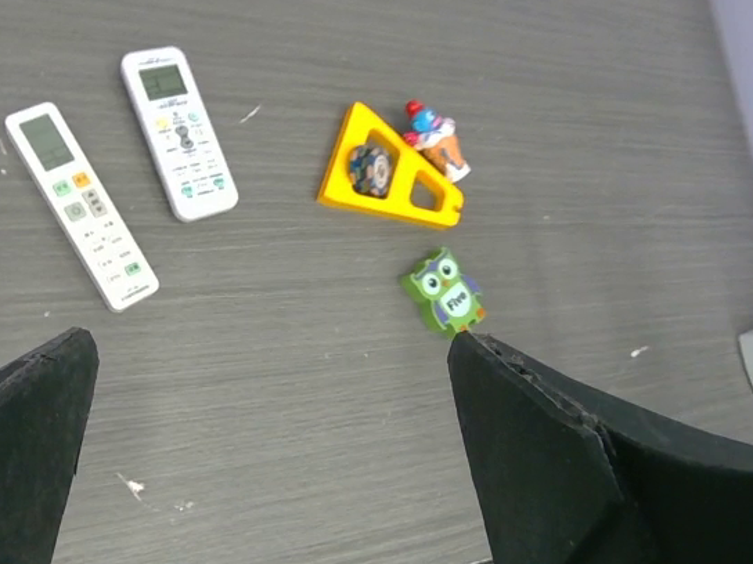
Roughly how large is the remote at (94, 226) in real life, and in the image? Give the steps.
Physical size ≈ 15.1 cm
Endpoints: (25, 109), (137, 300)
Size in the image = √((137 − 25)² + (300 − 109)²) = 221 px
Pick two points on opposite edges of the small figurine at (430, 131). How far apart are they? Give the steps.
Physical size ≈ 7.7 cm
Endpoints: (406, 109), (469, 167)
Size in the image = √((469 − 406)² + (167 − 109)²) = 86 px
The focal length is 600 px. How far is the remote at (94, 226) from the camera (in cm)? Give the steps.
Depth = focal length × physical size ÷ size in the image = 600 × 15.1 ÷ 221 = 41.0 cm
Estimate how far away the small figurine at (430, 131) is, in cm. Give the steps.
Depth = focal length × physical size ÷ size in the image = 600 × 7.7 ÷ 86 = 53.7 cm
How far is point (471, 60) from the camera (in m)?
0.595
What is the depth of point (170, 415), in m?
0.410
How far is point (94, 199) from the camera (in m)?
0.403
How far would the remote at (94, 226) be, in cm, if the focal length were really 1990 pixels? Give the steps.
Depth = focal length × physical size ÷ size in the image = 1990 × 15.1 ÷ 221 = 136.0 cm
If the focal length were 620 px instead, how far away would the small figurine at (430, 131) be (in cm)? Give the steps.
Depth = focal length × physical size ÷ size in the image = 620 × 7.7 ÷ 86 = 55.5 cm
